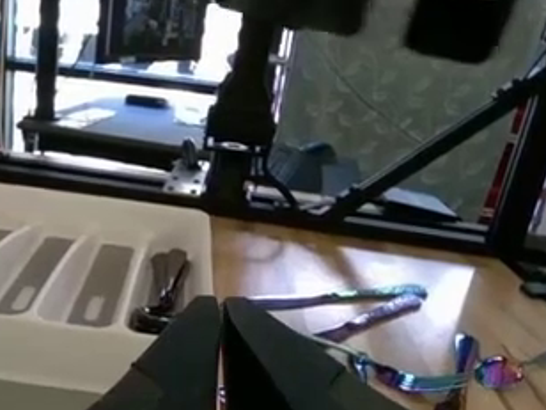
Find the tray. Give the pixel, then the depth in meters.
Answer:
[87,361], 0.360 meters

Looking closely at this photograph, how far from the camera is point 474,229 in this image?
84.4cm

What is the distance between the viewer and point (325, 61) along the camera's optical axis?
2274 millimetres

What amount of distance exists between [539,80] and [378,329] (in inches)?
14.72

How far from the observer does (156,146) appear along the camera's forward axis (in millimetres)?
1435

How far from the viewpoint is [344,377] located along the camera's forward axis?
0.248ft

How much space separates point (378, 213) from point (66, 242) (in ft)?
1.48

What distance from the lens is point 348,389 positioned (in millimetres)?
72

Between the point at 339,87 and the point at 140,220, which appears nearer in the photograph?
the point at 140,220

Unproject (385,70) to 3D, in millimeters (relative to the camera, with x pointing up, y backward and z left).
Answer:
(504, -2296, -406)

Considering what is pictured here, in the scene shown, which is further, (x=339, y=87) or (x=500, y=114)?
(x=339, y=87)

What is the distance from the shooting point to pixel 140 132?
1555 millimetres

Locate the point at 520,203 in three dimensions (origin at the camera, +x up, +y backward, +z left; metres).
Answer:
(0.001, -0.774, -0.297)

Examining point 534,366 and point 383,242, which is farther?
point 383,242

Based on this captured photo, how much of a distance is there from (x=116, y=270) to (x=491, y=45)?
413 millimetres

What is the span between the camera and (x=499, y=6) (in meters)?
0.27

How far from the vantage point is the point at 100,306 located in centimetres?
48.8

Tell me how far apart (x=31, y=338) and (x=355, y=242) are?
500 mm
